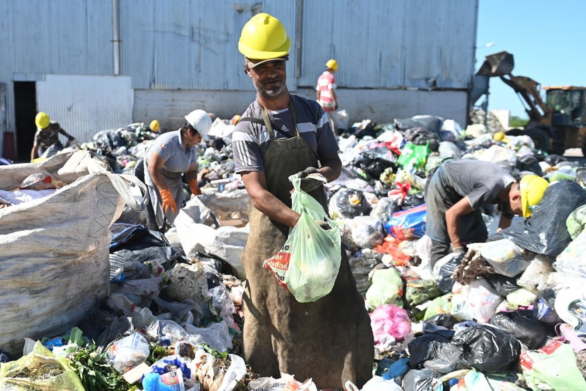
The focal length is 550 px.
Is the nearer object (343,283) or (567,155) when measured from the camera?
(343,283)

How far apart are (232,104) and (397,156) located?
20.7 feet

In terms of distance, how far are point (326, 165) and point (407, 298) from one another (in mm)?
1933

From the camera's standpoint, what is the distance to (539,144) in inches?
626

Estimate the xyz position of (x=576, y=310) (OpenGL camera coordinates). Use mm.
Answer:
(1549, -628, -3018)

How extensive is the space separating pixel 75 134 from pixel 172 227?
9506 mm

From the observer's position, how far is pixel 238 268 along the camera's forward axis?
4.61m

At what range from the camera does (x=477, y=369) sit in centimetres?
303

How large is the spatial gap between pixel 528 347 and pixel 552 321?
212 millimetres

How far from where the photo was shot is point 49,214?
2.85 meters

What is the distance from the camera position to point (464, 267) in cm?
386

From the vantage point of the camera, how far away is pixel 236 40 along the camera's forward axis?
1457 cm

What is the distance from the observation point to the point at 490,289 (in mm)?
3807

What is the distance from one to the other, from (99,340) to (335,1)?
1359 centimetres

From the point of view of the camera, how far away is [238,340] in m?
3.46

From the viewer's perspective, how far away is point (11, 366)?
2.43 metres

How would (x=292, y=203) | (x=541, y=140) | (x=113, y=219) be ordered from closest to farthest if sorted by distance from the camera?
(x=292, y=203), (x=113, y=219), (x=541, y=140)

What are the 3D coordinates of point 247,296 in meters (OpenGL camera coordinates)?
(-0.24, -0.54, -2.96)

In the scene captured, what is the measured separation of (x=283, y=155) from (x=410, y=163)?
657cm

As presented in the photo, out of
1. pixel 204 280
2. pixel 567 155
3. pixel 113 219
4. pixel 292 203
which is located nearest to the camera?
pixel 292 203

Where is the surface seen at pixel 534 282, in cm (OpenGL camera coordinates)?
(154, -55, -352)

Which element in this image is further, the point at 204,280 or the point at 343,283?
the point at 204,280

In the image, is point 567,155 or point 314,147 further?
point 567,155
